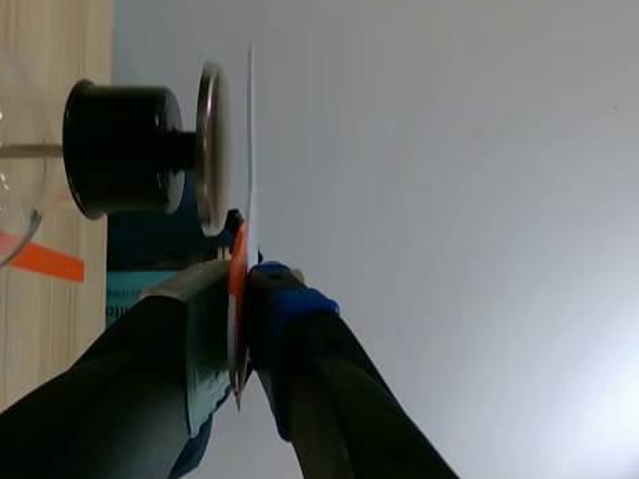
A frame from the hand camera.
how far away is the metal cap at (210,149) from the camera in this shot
Around 145 mm
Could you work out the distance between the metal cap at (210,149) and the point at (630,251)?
Around 1232 mm
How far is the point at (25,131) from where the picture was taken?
Around 371 mm
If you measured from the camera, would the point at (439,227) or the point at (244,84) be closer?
The point at (244,84)
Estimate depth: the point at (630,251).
Around 1167 mm
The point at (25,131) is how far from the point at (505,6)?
Around 795 mm
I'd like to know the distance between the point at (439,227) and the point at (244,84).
Around 477 mm
